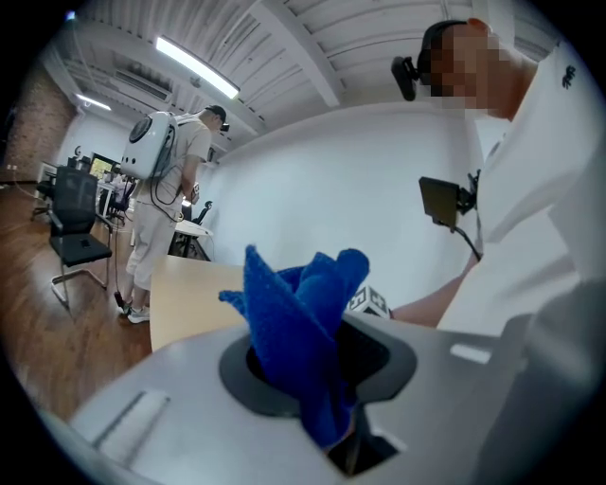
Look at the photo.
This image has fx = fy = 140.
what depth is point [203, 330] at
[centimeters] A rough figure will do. approx. 33 cm
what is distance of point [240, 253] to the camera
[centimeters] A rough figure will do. approx. 182 cm
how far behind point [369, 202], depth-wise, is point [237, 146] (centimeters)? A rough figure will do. approx. 175 cm
